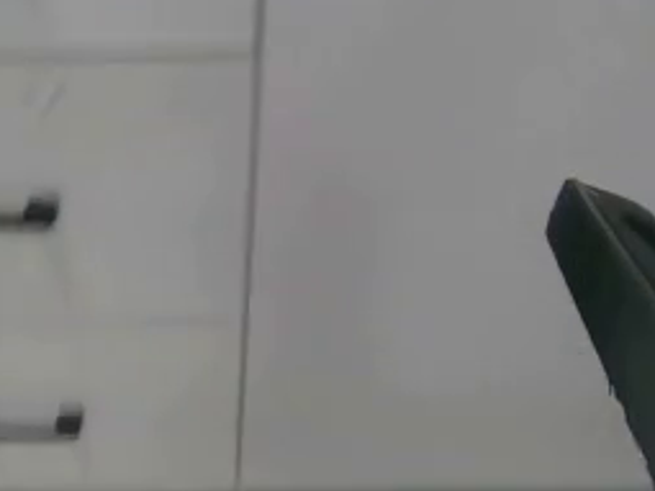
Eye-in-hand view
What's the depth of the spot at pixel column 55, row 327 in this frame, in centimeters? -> 64.5 centimeters
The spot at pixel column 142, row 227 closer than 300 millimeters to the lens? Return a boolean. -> false
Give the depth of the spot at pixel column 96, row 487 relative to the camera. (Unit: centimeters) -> 77.8 centimeters
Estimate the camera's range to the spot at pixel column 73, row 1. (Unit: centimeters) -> 48.8 centimeters
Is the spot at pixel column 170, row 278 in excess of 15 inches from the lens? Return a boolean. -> true
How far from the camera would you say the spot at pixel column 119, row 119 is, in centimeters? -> 54.1 centimeters
